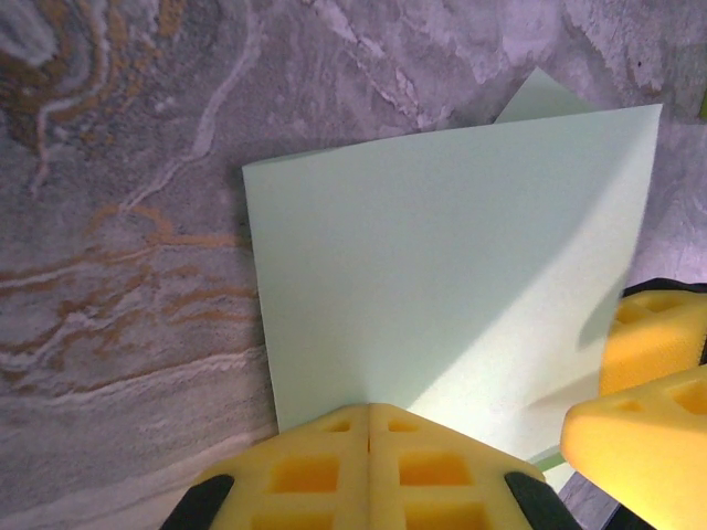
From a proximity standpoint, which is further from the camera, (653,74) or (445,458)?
(653,74)

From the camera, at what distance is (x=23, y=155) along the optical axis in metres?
0.046

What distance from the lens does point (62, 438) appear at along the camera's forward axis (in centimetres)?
5.6

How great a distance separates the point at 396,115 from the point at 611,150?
2.55 inches

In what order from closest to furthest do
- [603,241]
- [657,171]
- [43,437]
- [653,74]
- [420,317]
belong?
1. [43,437]
2. [420,317]
3. [603,241]
4. [653,74]
5. [657,171]

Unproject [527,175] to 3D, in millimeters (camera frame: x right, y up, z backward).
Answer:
(38, 20, -97)

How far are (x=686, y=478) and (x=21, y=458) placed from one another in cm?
11.8

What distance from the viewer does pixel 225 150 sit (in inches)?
2.36

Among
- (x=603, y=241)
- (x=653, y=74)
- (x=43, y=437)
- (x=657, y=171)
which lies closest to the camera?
(x=43, y=437)

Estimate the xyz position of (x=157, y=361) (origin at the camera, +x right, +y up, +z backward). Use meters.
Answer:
(-0.029, -0.014, -0.061)

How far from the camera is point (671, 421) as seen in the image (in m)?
0.093

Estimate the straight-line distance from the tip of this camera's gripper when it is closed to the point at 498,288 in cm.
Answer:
4.4

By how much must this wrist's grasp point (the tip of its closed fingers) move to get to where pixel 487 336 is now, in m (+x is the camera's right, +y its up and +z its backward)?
(0.030, 0.018, -0.012)

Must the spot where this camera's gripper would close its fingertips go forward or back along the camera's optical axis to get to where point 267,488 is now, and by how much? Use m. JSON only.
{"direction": "back", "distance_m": 0.031}

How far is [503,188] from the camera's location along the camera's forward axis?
0.094 meters

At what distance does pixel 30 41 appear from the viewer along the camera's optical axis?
0.044 metres

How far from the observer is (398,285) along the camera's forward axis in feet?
0.277

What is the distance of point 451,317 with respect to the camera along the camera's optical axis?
0.096 m

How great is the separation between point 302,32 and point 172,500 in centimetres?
7.5

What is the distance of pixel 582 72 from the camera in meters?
0.118

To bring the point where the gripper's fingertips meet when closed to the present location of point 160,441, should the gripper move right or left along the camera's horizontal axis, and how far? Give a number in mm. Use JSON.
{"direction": "left", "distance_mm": 31}

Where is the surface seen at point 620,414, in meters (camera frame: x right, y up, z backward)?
(0.060, -0.034, -0.099)

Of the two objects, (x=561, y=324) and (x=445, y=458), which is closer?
(x=445, y=458)

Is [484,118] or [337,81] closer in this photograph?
[337,81]

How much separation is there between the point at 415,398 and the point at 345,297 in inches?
1.35

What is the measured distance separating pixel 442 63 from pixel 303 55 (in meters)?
0.032

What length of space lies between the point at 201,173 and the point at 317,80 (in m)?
0.023
